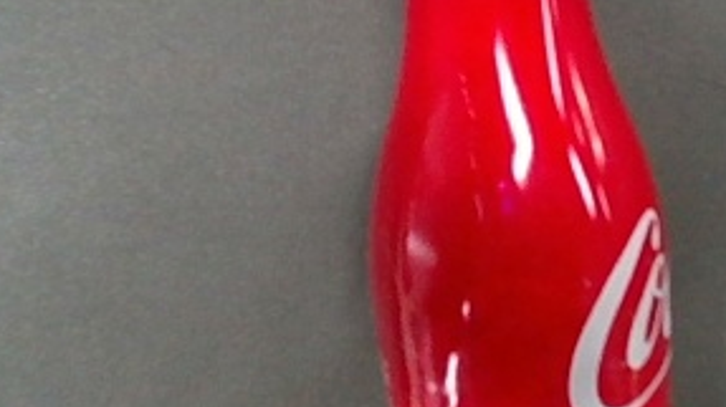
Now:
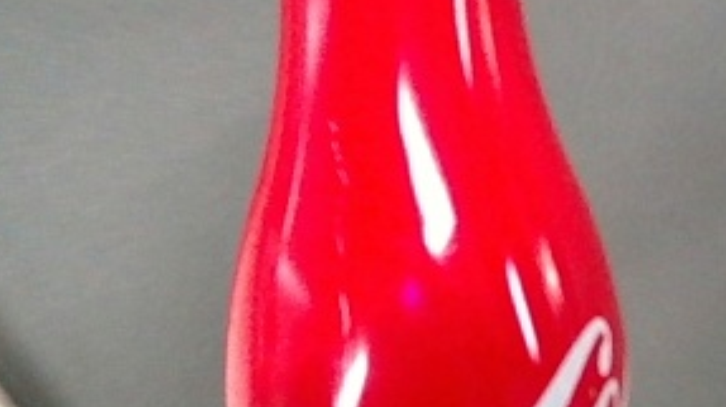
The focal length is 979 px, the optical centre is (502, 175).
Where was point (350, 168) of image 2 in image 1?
moved
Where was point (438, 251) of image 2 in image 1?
moved
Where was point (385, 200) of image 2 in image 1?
moved
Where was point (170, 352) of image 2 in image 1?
[22, 399]
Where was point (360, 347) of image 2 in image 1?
moved
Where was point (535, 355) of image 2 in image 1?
moved
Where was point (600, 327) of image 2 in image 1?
moved
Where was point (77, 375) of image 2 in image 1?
out of view
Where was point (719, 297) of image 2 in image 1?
out of view
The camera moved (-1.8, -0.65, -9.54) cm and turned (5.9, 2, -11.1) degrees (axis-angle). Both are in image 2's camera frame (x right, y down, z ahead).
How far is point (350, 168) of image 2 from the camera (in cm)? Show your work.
Same point in image 1: it moved, so can't triangulate
Depth by eye ~ 10.0 cm
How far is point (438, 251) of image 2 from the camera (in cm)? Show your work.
Same point in image 1: it moved, so can't triangulate
Depth by eye ~ 9.9 cm
